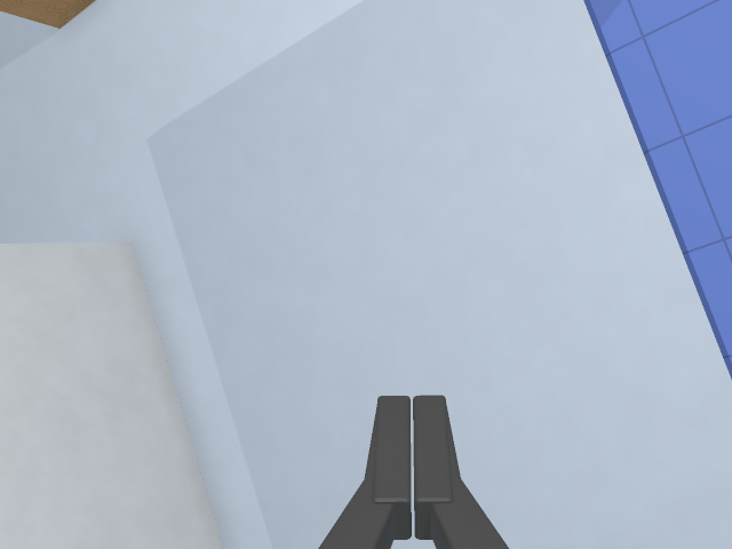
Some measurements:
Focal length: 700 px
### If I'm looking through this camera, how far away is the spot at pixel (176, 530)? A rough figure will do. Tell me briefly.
I'd say 46in.

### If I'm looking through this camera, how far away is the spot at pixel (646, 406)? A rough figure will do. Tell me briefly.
I'd say 34in.

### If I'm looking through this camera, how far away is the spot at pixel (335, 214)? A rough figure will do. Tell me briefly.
I'd say 43in.

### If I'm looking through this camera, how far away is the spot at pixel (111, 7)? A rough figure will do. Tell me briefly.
I'd say 51in.

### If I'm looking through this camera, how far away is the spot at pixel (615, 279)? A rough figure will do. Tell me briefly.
I'd say 35in.

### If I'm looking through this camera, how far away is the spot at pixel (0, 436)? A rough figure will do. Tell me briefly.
I'd say 39in.

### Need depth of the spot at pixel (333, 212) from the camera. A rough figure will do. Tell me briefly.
Approximately 43in.

